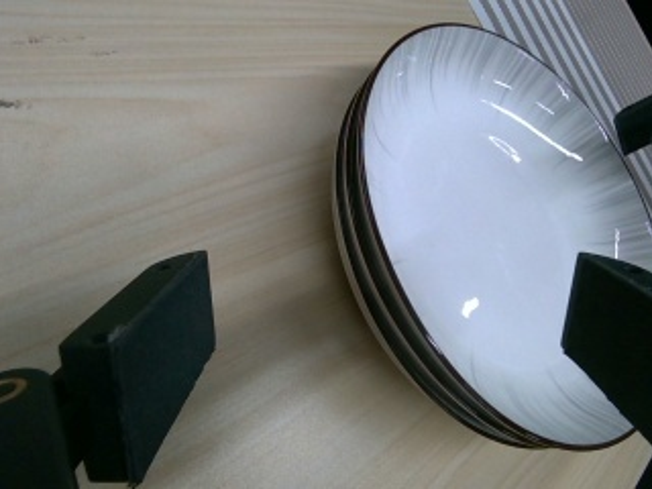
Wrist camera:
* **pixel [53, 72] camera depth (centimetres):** 15
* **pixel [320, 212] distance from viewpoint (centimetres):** 19
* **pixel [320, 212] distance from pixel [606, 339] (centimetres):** 12
